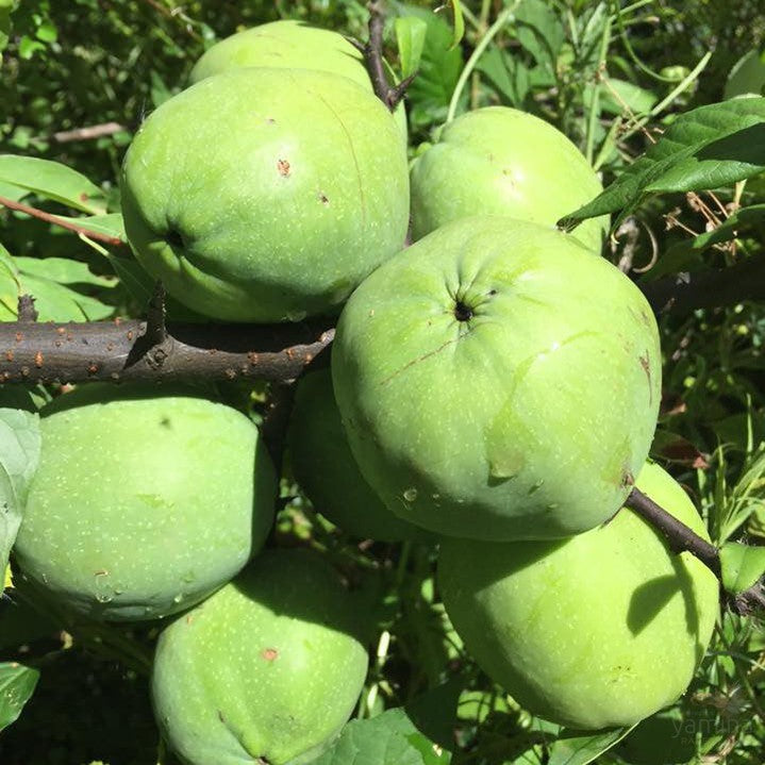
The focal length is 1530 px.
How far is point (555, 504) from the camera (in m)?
0.302
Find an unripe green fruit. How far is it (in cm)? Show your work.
Location: (498, 383)
Opposite edges: (348, 306), (645, 453)
Size in pixels = sqrt((645 - 348)^2 + (453 - 306)^2) = 331 px
Actual size ≈ 6.5 cm
Distance from the camera = focal length * actual size / size in pixels = 1530 * 6.5 / 331 = 30.0 cm
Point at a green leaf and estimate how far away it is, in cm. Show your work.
Location: (62, 271)
Opposite edges: (16, 262), (114, 281)
Size in pixels = sqrt((114 - 16)^2 + (281 - 262)^2) = 100 px
Actual size ≈ 2.6 cm
Distance from the camera = focal length * actual size / size in pixels = 1530 * 2.6 / 100 = 39.8 cm
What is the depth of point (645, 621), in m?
0.328
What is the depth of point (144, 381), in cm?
33.8
